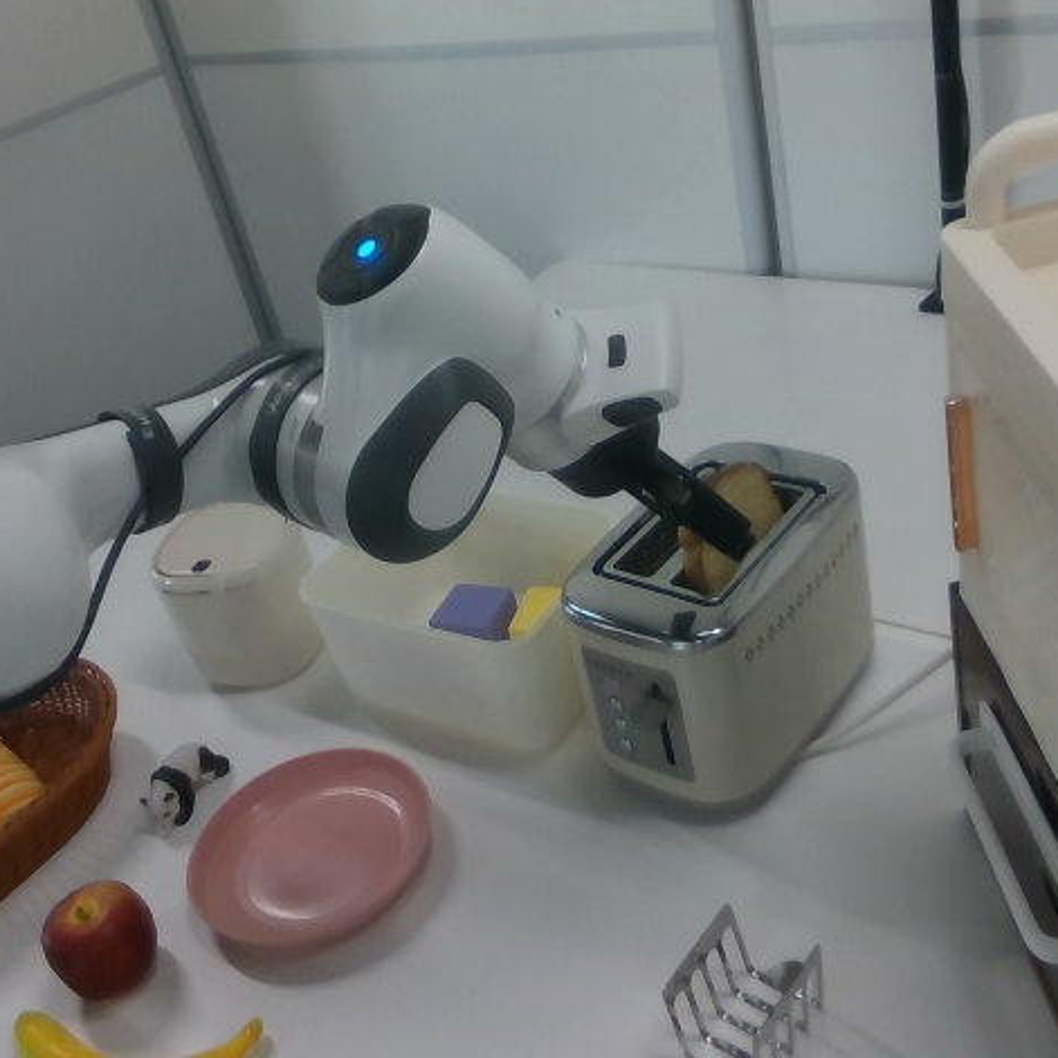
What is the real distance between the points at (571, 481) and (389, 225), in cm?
20.8
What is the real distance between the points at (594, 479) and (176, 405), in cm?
24.9
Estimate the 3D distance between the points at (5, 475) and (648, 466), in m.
0.388
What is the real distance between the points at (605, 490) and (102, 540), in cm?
30.0
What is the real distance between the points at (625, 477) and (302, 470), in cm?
21.2
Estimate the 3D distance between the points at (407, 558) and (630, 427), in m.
0.171
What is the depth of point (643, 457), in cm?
82.7
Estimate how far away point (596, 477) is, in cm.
82.1
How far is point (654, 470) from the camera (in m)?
0.837
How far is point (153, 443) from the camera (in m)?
0.721
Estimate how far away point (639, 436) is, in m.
0.819
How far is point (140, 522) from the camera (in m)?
0.726
